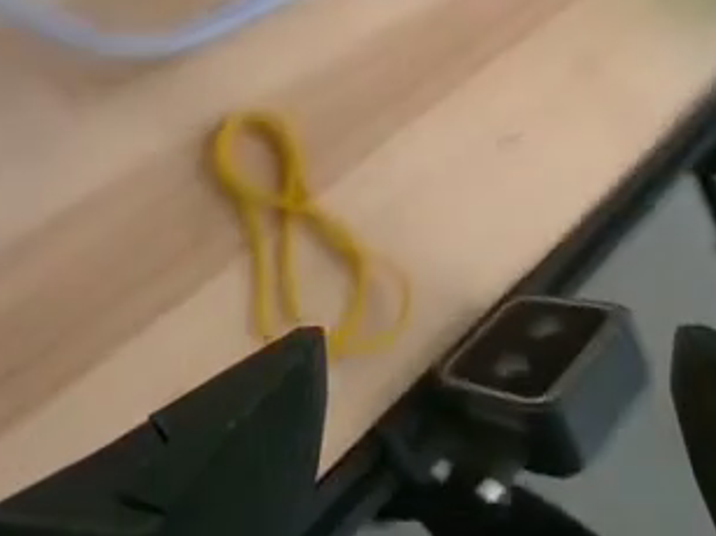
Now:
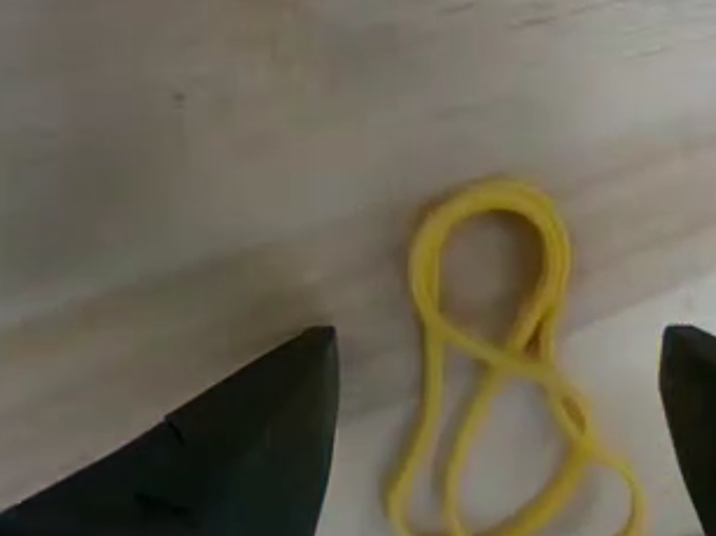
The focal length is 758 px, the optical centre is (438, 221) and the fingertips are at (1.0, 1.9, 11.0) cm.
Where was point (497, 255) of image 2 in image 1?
[260, 149]
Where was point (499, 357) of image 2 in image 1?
[286, 205]
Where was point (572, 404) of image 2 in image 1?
[339, 227]
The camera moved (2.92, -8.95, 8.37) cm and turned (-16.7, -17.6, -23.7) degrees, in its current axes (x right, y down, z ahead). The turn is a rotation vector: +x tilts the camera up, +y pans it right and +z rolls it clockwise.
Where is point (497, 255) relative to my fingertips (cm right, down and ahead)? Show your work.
Match in image 1: (260, 149)
Lens distortion: small
Without the rotation = (260, 149) rotated by (16.7, 17.6, 23.7) degrees = (581, -102)
Parallax in y = -102 - 255 = -357 px
Pixels from centre = -102 - 221 = -323 px
Depth = (focal length * move down - pixels from centre * move ahead) / parallax = (758 * (-8.95) - (-323) * 8.37) / (-357) = (-6784.1 - (-2703.51)) / (-357) = -4080.59 / (-357) = 11.4 cm
Right of the camera = (x - centre x) * depth / focal length = (497 - 438) * 11.4 / 758 = 0.9 cm
Down from the camera = (y - centre y) * depth / focal length = (255 - 221) * 11.4 / 758 = 0.5 cm
Offset = (right, down, depth) - fingertips = (0.9, 0.5, 11.4) - (1.0, 1.9, 11.0) = (-0.1, -1.4, 0.4) cm
Would closing now pinch that exact spot? maybe
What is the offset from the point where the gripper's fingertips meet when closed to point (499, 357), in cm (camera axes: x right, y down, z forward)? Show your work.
Match in image 1: (286, 205)
Lens distortion: small
Without the rotation = (286, 205) rotated by (16.7, 17.6, 23.7) degrees = (582, -33)
Parallax in y = -33 - 357 = -390 px
Pixels from centre = -33 - 221 = -254 px
Depth = (focal length * move down - pixels from centre * move ahead) / parallax = (758 * (-8.95) - (-254) * 8.37) / (-390) = (-6784.1 - (-2125.98)) / (-390) = -4658.12 / (-390) = 11.9 cm
Right of the camera = (x - centre x) * depth / focal length = (499 - 438) * 11.9 / 758 = 1.0 cm
Down from the camera = (y - centre y) * depth / focal length = (357 - 221) * 11.9 / 758 = 2.1 cm
Offset = (right, down, depth) - fingertips = (1.0, 2.1, 11.9) - (1.0, 1.9, 11.0) = (0.0, 0.2, 0.9) cm
Would closing now pinch that exact spot? maybe
